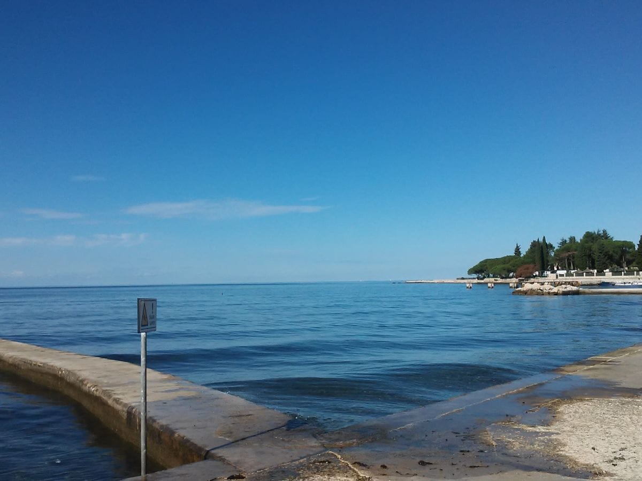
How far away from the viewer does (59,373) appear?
468 inches

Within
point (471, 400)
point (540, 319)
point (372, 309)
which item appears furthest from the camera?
point (372, 309)

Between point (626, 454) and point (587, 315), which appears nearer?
point (626, 454)

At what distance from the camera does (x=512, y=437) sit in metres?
6.38

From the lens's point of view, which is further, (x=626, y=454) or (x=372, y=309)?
(x=372, y=309)

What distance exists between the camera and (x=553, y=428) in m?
6.79

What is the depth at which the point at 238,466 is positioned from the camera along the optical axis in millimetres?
5453

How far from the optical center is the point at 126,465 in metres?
7.23

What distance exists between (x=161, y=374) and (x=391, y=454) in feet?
22.7

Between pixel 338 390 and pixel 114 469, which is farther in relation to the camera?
pixel 338 390

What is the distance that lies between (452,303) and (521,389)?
186 ft

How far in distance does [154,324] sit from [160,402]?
9.13ft

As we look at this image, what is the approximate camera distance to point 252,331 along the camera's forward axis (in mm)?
28359

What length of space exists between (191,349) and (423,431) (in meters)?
15.4

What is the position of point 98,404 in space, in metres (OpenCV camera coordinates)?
(-4.07, 3.00, 9.43)

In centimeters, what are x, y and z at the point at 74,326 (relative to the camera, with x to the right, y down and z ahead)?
(-1544, 542, 3238)

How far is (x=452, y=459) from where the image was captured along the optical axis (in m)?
5.57

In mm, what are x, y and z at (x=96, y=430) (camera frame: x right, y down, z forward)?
(-3850, 3262, 8859)

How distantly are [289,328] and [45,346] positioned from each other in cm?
1285

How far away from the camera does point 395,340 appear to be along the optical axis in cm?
2372

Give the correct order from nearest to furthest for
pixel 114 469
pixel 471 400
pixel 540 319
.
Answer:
1. pixel 114 469
2. pixel 471 400
3. pixel 540 319

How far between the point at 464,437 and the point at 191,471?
10.9 ft

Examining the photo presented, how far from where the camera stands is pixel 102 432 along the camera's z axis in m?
8.71
